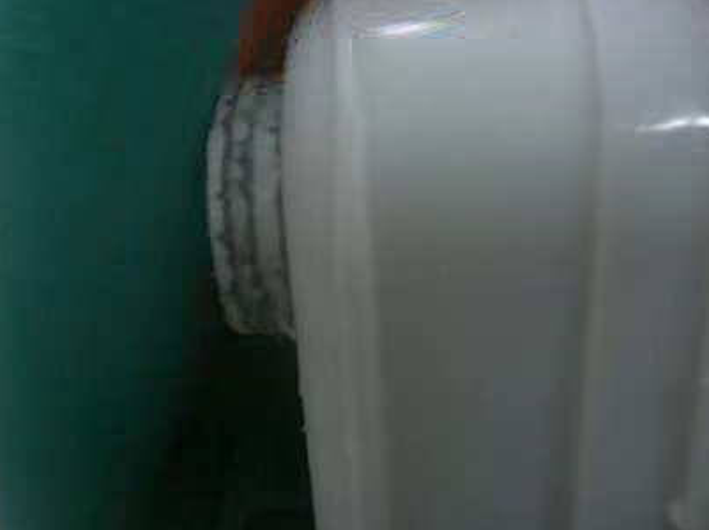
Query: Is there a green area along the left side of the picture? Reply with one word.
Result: Yes
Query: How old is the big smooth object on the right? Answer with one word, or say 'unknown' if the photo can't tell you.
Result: Unknown
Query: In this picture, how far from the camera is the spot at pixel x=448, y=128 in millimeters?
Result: 54 millimeters
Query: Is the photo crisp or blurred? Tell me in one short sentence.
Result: The photo is blurred.
